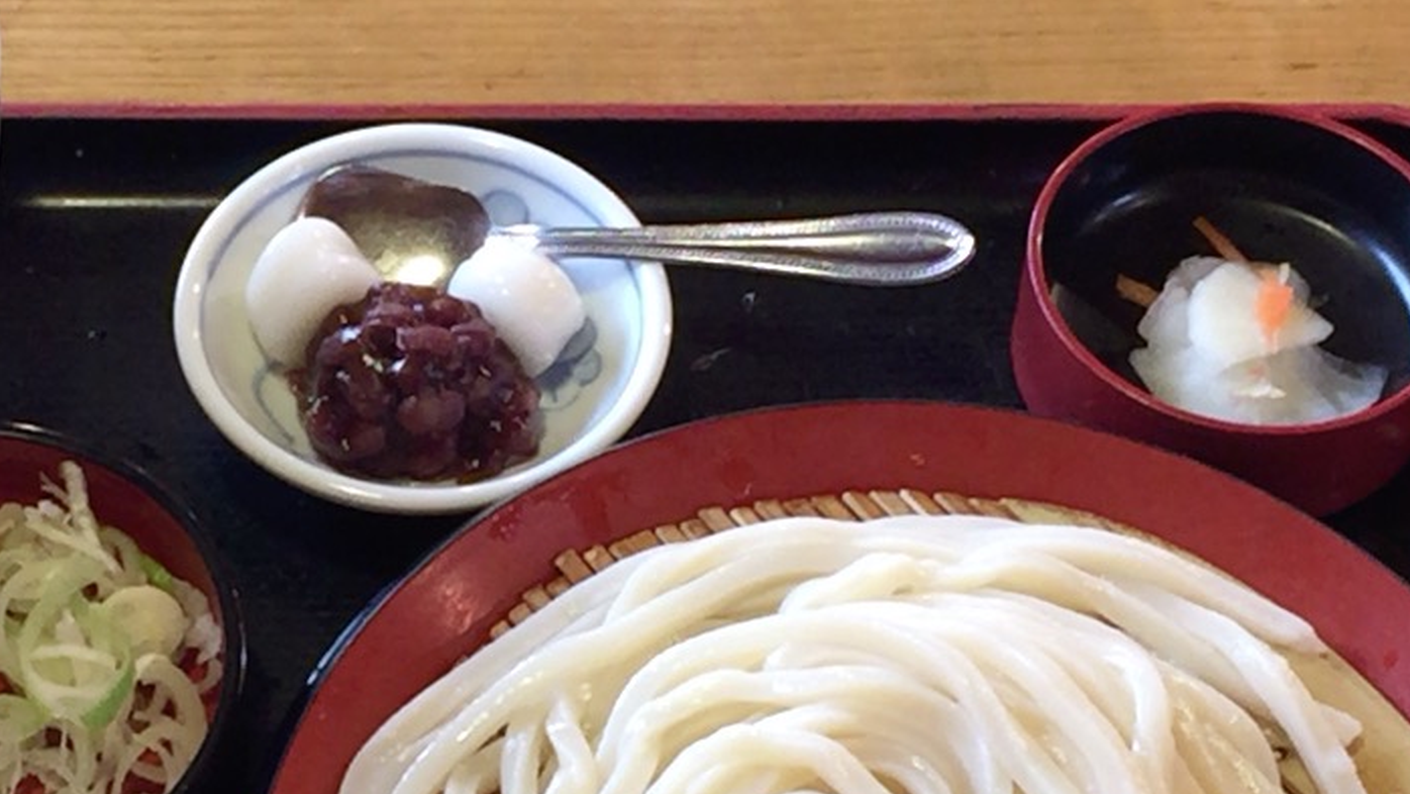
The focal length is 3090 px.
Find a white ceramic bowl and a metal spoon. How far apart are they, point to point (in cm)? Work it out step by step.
White ceramic bowl: at (512, 199), depth ≈ 58.1 cm
Metal spoon: at (802, 245), depth ≈ 57.0 cm
Difference in the image plane ≈ 5.4 cm
Depth difference = 58.1 - 57.0 = 1.1 cm
Total distance = √(difference in the image plane² + depth difference²) = √(5.4² + 1.1²) = 5.5 cm
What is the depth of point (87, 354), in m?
0.570
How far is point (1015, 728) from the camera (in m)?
0.465
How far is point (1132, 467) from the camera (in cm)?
51.4
